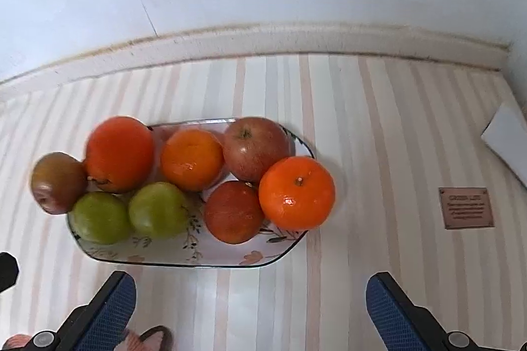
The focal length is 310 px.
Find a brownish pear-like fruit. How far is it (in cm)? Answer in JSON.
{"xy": [58, 182], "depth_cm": 25.6}
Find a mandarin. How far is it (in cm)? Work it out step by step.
Location: (296, 192)
Edges: (260, 206), (333, 182)
Span in the image = sqrt((333 - 260)**2 + (206 - 182)**2) = 77 px
Real span ~ 6.1 cm
Distance = focal length * real span / span in the image = 310 * 6.1 / 77 = 24.6 cm
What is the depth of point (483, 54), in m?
0.334
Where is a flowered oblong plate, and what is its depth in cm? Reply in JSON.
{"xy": [192, 252], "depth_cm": 28.2}
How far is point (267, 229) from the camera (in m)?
0.289
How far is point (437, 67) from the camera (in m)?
0.359
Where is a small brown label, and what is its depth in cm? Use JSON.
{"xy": [467, 208], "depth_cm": 28.0}
